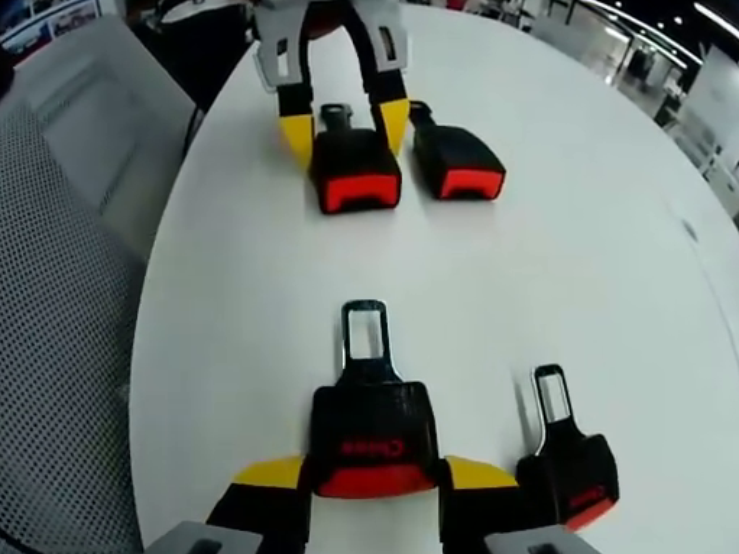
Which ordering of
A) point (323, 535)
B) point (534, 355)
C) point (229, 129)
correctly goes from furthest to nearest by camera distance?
point (229, 129) → point (534, 355) → point (323, 535)

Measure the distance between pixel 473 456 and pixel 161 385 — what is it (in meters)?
0.171

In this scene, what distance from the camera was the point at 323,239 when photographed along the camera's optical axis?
190 mm

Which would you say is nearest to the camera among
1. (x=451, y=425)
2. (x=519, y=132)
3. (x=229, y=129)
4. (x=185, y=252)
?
(x=451, y=425)

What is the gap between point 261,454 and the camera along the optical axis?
0.399 ft

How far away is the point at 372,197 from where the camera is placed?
0.624 ft

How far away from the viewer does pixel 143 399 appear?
0.128 metres

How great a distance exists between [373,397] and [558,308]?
13.8 centimetres

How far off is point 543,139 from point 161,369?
0.416 metres

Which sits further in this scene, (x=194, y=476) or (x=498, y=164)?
(x=498, y=164)

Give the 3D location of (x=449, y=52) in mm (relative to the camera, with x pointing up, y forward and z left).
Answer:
(430, 454, -150)

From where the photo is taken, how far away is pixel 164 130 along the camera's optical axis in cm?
24.9

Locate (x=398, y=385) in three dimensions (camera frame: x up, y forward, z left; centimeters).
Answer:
(-4.5, 12.3, -1.2)

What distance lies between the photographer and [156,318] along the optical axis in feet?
0.507

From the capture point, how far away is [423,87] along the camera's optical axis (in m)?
0.332

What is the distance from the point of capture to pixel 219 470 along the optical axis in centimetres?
11.4

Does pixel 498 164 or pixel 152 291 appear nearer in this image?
pixel 152 291

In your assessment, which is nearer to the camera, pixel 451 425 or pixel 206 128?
pixel 451 425

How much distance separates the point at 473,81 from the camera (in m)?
0.368

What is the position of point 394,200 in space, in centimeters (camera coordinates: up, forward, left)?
(5.0, 19.4, -1.6)

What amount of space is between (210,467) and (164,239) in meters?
0.160

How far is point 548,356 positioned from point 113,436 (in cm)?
26.6
